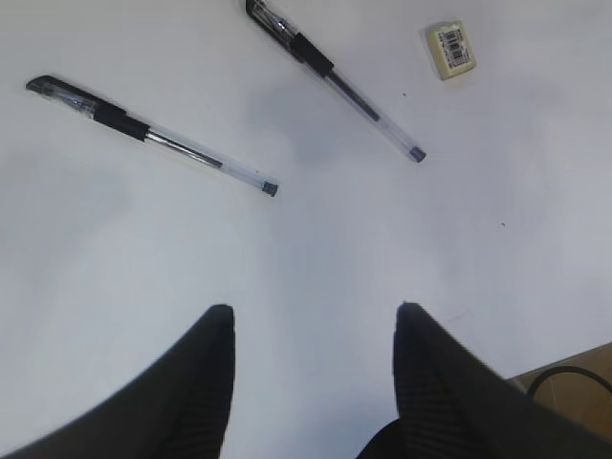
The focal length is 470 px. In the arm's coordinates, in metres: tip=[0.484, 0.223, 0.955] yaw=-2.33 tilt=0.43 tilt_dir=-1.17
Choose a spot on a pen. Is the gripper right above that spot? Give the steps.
Pen: at (52, 88)
Spot straight below the gripper: (260, 271)
Gap right in the picture ≈ -0.119 m
Gap up in the picture ≈ 0.105 m
Picture right, in the arm's axes = (cos(yaw), sin(yaw)) = (cos(-2.33), sin(-2.33)) = (-0.688, -0.725)
Picture up, in the arm's axes = (-sin(yaw), cos(yaw)) = (0.725, -0.688)
Move = gap right × picture right + gap up × picture up = -0.119 × (-0.688, -0.725) + 0.105 × (0.725, -0.688) = (0.158, 0.014) m
Goal = tip + move = (0.484, 0.223) + (0.158, 0.014) = (0.642, 0.237) m
Distance to move = √(0.158² + 0.014²) = 0.159 m
Lined up (within 0.02 m)? 0.159 ≥ 0.02, so no
